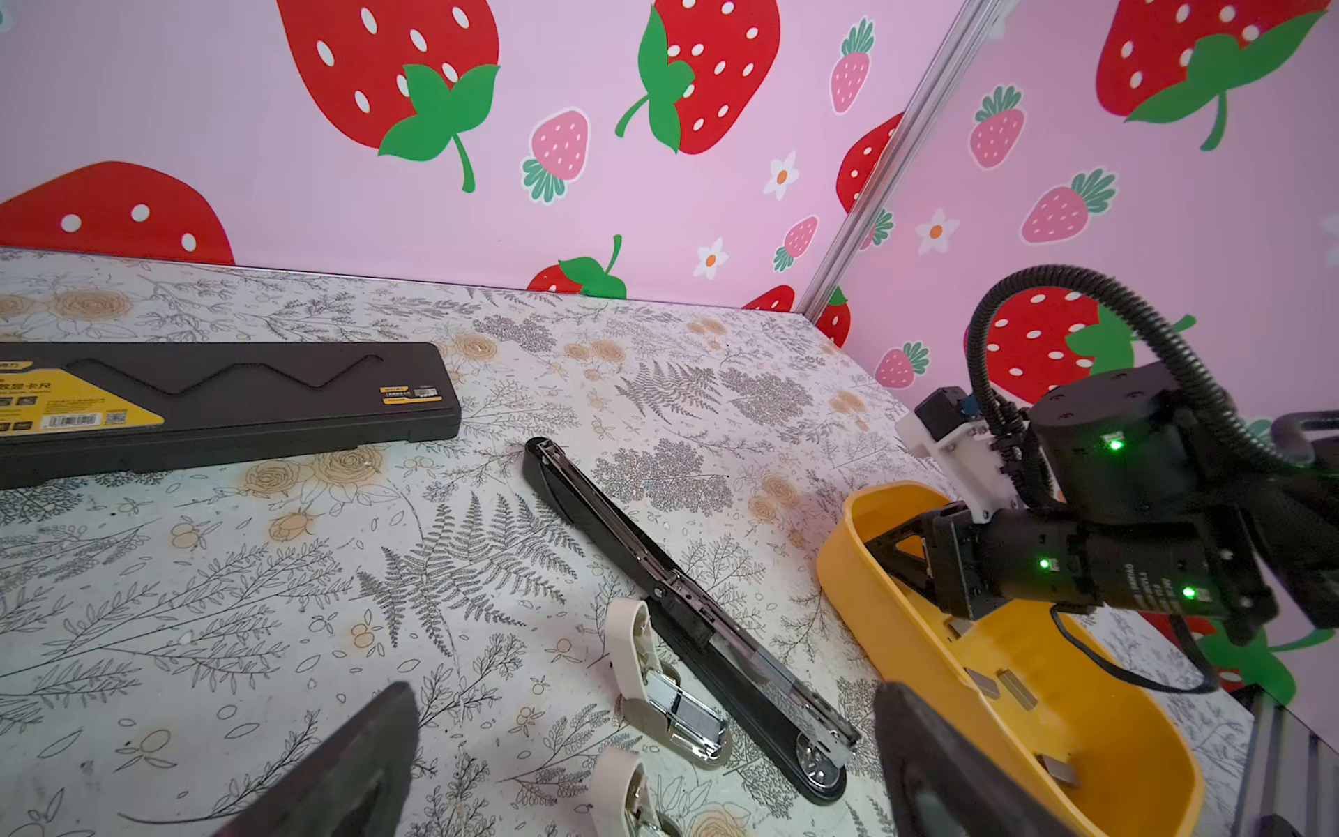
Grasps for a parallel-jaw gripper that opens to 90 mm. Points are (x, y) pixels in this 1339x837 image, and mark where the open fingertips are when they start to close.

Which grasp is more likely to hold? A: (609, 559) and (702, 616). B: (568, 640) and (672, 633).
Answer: B

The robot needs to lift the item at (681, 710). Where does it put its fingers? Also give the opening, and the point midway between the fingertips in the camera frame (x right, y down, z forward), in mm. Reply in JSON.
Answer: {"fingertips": [[663, 748], [667, 668]], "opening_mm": 42, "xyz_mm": [9, 144, 271]}

